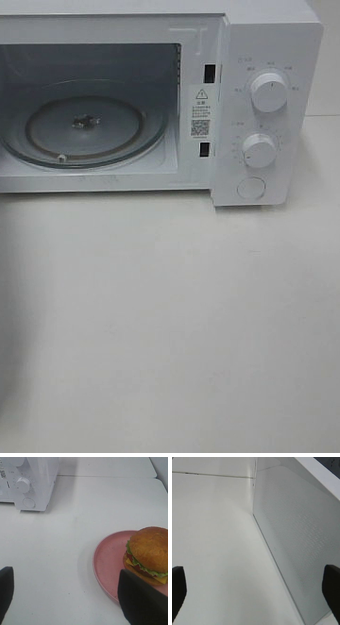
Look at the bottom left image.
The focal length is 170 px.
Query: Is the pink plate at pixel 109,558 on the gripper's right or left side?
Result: right
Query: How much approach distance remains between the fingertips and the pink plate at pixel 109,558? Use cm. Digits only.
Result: 26.7
